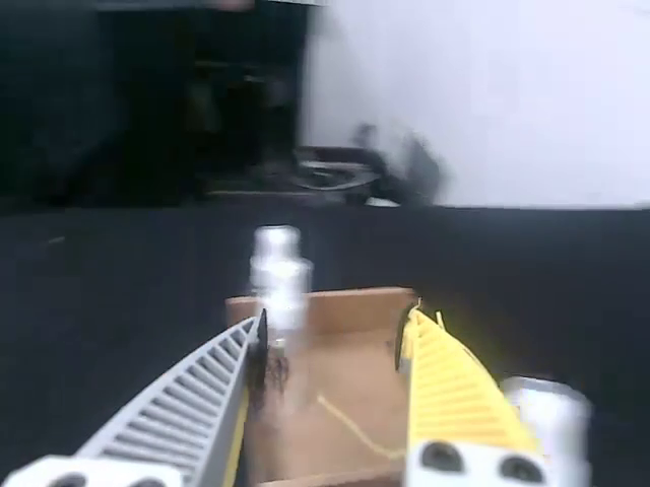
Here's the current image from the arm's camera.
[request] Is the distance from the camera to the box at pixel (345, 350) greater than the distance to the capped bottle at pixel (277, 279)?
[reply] yes
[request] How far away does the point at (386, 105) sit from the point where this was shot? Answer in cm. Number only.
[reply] 176.9
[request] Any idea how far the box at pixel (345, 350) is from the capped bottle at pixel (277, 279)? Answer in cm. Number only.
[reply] 15.1
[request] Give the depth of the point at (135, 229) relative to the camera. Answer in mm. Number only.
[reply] 507
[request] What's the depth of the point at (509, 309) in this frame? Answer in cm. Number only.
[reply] 49.2
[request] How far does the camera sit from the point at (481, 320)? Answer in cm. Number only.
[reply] 47.5
